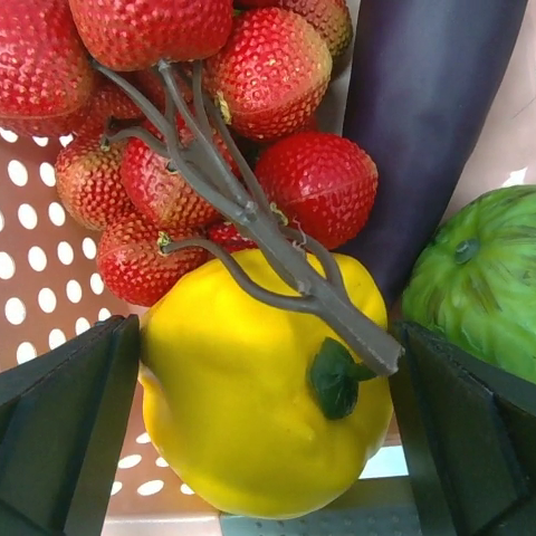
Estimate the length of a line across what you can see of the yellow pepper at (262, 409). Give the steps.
Real size ~ 7.0 cm
Endpoints: (151, 308), (348, 488)
Size in the image = sqrt((348 - 151)**2 + (488 - 308)**2) = 267 px
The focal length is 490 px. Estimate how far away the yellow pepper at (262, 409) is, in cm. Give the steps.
Distance = focal length * real size / size in the image = 490 * 7.0 / 267 = 12.8 cm
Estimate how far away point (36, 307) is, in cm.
16.2
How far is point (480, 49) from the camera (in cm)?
14.1
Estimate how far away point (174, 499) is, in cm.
14.8
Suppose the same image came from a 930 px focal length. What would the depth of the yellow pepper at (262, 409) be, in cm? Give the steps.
Distance = focal length * real size / size in the image = 930 * 7.0 / 267 = 24.4 cm
